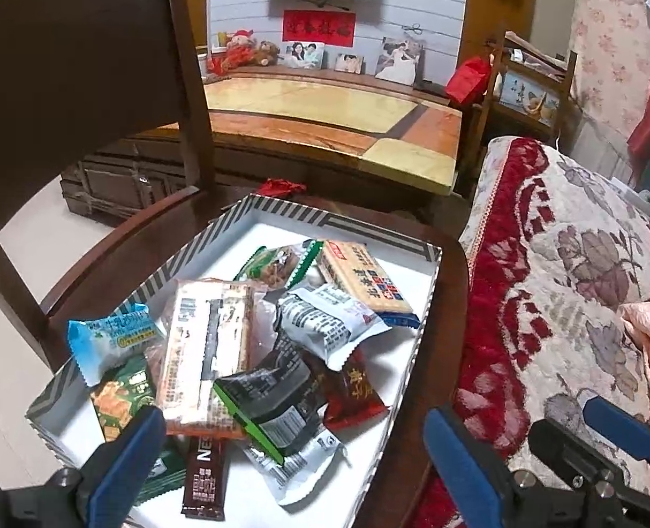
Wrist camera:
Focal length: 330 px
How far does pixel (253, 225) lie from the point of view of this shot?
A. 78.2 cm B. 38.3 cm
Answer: B
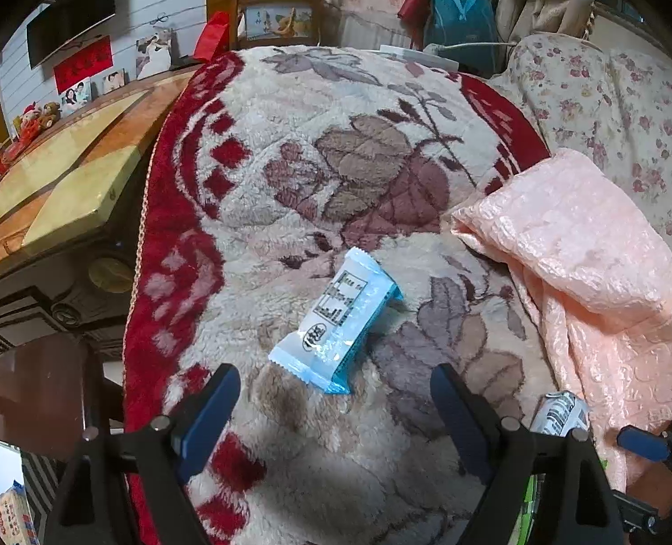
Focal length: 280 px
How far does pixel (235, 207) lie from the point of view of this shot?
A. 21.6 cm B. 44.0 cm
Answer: A
